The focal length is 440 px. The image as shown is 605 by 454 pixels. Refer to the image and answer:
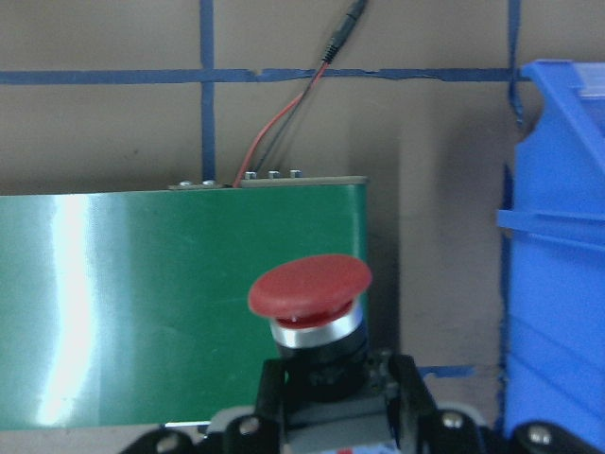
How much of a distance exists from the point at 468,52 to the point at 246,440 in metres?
0.324

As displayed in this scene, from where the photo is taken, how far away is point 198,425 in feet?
0.983

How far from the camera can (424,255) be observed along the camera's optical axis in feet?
1.140

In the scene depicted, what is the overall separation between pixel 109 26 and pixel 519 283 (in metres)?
0.364

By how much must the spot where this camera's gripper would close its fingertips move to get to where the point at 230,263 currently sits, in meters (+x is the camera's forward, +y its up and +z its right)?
(0.117, 0.035, -0.060)

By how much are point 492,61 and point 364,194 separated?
16.1cm

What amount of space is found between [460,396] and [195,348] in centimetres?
22.3

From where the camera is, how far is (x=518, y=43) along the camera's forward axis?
0.335 metres

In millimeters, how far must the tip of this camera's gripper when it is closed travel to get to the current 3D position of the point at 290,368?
26

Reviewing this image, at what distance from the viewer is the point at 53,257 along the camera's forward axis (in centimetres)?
27.1

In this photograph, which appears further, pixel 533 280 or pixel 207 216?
pixel 533 280

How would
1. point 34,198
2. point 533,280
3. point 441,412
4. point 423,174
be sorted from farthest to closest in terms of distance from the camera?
point 423,174 → point 533,280 → point 34,198 → point 441,412

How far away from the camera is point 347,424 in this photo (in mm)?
136

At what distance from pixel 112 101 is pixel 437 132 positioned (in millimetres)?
248

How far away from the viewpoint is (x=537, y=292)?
0.309 m

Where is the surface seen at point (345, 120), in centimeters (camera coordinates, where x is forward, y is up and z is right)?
(33.6, 8.0, 2.9)

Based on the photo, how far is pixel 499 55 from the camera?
13.19 inches

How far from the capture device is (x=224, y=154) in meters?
0.335

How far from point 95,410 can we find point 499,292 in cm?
30.7

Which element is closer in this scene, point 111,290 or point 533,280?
point 111,290

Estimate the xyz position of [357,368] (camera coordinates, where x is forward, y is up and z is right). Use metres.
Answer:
(0.143, -0.047, 0.016)

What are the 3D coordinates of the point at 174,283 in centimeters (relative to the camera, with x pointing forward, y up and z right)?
(27.6, -3.7, -8.4)

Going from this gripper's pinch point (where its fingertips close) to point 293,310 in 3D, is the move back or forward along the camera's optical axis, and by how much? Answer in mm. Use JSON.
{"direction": "back", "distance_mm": 21}

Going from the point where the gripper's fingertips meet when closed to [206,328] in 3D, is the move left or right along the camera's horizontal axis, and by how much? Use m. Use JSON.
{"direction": "left", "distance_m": 0.076}

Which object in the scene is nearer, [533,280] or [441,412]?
[441,412]

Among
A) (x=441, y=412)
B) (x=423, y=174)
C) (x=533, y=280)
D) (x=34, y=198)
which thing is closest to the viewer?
(x=441, y=412)

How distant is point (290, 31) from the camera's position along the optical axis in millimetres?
328
